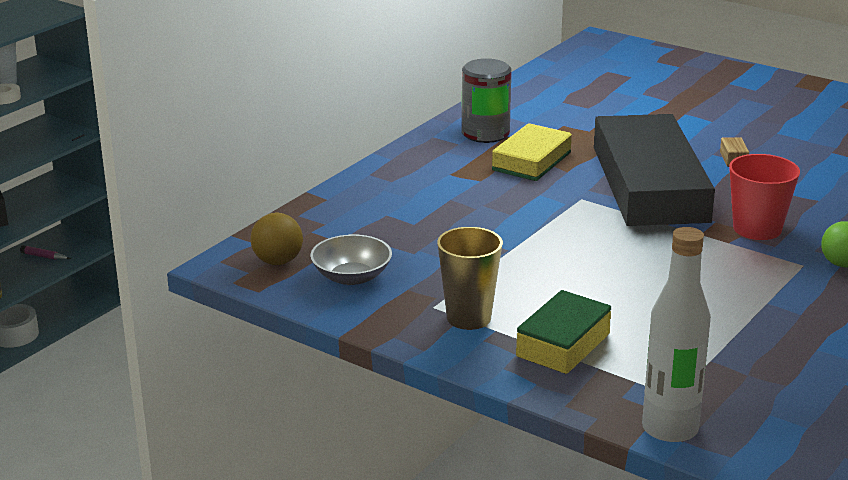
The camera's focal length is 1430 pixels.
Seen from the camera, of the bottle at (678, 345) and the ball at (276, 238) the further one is the ball.
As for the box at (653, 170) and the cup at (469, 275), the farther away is the box.
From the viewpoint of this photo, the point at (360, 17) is 212 cm away.
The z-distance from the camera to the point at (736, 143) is 210 cm.
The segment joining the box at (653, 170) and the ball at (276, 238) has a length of 53 cm.
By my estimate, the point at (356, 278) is 176 cm from the camera.
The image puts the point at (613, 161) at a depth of 199 cm.
